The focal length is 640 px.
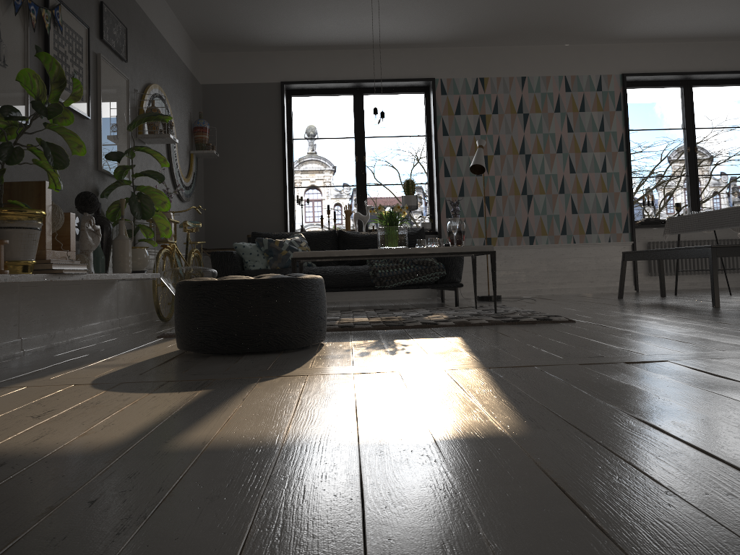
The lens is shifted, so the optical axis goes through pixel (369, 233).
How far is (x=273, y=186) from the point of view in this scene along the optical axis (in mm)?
7497

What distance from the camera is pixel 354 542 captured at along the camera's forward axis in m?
0.83

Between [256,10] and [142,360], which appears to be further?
[256,10]

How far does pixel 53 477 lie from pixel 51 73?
209cm

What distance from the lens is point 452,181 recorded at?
298 inches

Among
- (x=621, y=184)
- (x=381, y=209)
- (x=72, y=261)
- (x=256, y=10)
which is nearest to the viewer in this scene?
(x=72, y=261)

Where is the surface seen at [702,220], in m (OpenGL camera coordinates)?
(3.04, 0.12, -5.84)

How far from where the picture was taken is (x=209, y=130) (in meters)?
7.51

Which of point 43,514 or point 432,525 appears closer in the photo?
point 432,525

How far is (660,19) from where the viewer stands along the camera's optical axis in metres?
7.00

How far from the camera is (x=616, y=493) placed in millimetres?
971

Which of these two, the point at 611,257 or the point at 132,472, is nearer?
the point at 132,472

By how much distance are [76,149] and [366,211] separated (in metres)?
4.81

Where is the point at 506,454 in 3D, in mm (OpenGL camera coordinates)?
(255, -412, -1196)

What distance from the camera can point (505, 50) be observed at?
25.2 ft

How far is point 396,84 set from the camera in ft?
25.3

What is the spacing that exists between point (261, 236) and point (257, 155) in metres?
1.50

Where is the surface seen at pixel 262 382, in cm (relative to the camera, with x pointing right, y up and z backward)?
(-35, -49, -209)

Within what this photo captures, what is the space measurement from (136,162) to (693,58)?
656 cm

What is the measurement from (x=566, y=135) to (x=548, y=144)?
10.1 inches

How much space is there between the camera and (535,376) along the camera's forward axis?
6.63 ft

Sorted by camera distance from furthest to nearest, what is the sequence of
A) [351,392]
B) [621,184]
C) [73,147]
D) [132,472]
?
[621,184] > [73,147] > [351,392] > [132,472]

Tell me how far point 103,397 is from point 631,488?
1.52 m
